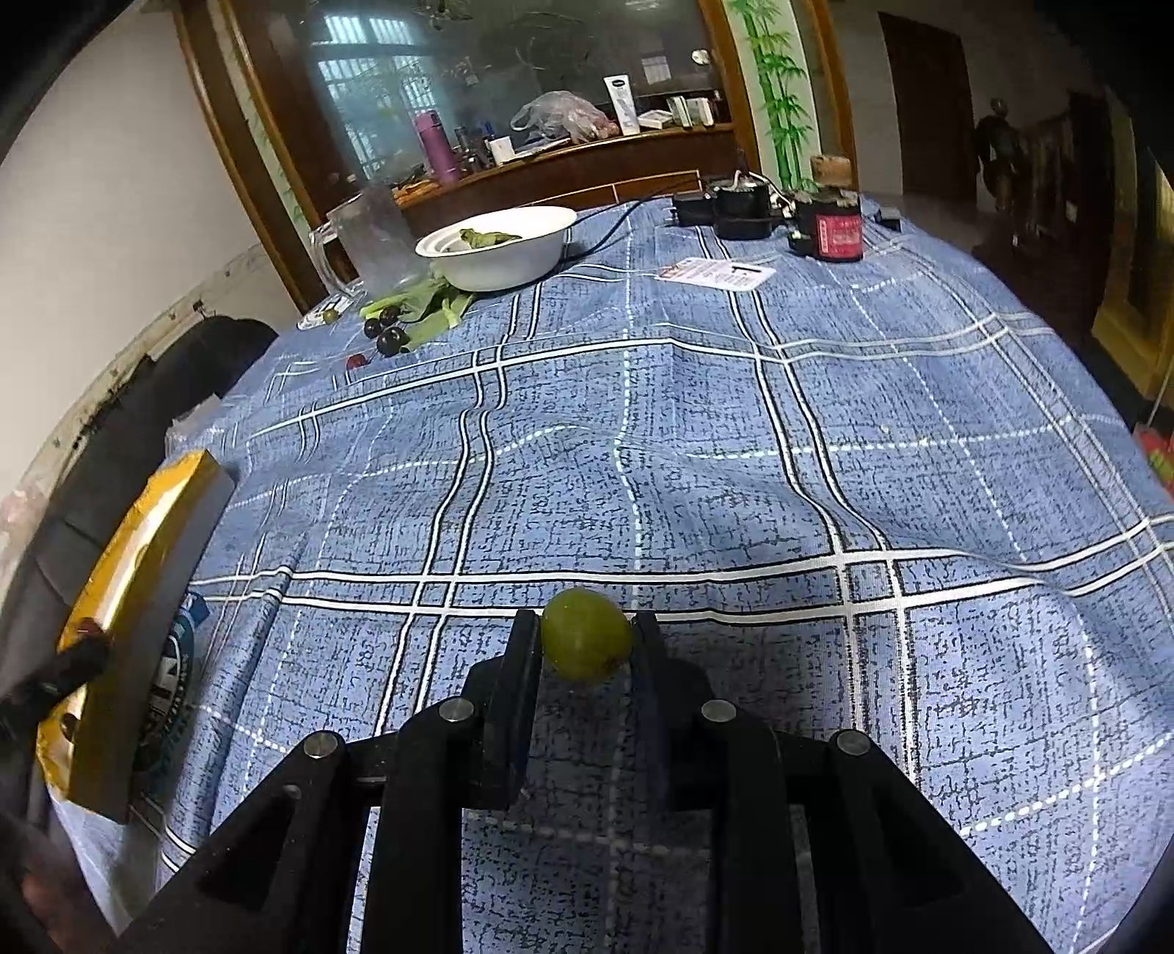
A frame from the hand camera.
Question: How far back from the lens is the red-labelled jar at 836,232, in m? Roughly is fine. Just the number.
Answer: 0.26

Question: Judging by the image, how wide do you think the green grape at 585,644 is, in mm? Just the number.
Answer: 24

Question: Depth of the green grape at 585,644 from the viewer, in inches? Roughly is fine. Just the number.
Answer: 4

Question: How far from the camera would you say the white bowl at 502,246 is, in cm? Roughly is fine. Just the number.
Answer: 31

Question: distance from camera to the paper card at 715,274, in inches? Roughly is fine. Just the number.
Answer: 12

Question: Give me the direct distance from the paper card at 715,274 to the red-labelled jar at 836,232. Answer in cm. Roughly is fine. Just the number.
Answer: 11

